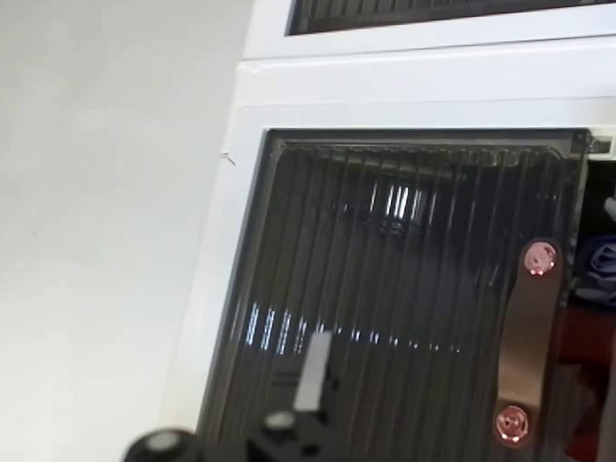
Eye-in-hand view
wondering how long the metal lever located at x=528, y=339 is
Answer in a sentence.
That's around 3.6 inches.
What width must the gripper clear to close on the metal lever located at x=528, y=339? Tell me briefly.
Looks like 0.9 inches.
I'd like the distance from the camera to the metal lever located at x=528, y=339. Answer in a sentence.
I'd estimate 11.1 inches.
